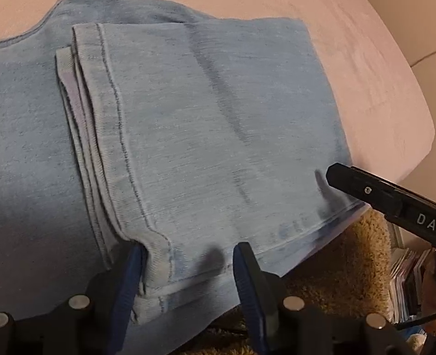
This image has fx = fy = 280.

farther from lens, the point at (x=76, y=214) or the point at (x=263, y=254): The point at (x=263, y=254)
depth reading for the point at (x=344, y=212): 22.1 centimetres
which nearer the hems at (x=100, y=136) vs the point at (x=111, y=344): The point at (x=111, y=344)
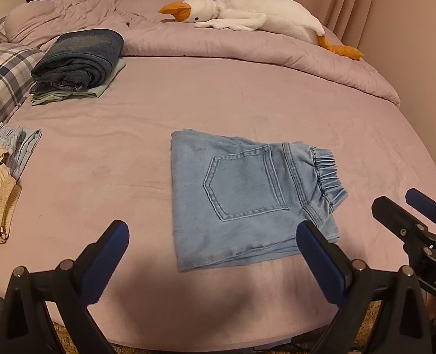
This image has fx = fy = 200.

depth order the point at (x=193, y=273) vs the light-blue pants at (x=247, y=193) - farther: The light-blue pants at (x=247, y=193)
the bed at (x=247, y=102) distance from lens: 44.1 centimetres
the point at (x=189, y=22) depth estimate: 65.0 centimetres
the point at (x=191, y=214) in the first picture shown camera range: 15.3 centimetres
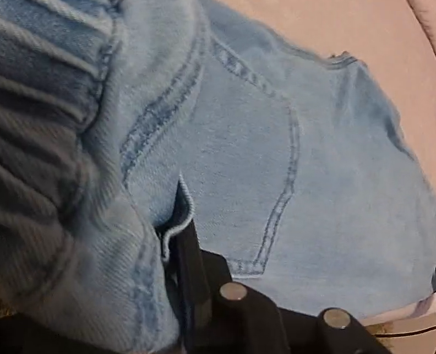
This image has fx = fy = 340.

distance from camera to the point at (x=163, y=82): 12.1 centimetres
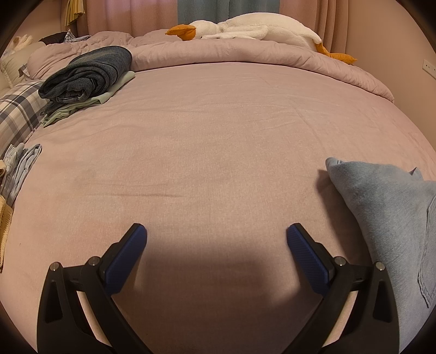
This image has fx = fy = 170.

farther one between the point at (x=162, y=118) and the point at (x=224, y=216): The point at (x=162, y=118)
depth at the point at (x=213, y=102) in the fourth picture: 22.2 centimetres
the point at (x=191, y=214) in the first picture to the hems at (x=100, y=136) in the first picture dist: 6.4 centimetres
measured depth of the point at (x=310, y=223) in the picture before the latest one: 22.8 centimetres
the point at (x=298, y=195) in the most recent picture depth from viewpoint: 11.8 centimetres
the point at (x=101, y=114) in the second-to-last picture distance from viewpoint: 7.5 centimetres
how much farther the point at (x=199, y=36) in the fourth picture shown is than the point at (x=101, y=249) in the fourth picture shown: 44.2 centimetres
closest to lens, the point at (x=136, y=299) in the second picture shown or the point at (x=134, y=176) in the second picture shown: The point at (x=136, y=299) in the second picture shown
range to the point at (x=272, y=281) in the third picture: 19.8 centimetres
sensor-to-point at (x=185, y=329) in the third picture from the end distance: 18.3 centimetres
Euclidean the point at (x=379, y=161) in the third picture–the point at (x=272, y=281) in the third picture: 19.7 centimetres
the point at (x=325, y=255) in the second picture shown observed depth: 8.0 centimetres
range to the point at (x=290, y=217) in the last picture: 10.7 centimetres
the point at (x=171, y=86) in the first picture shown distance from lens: 16.9 centimetres
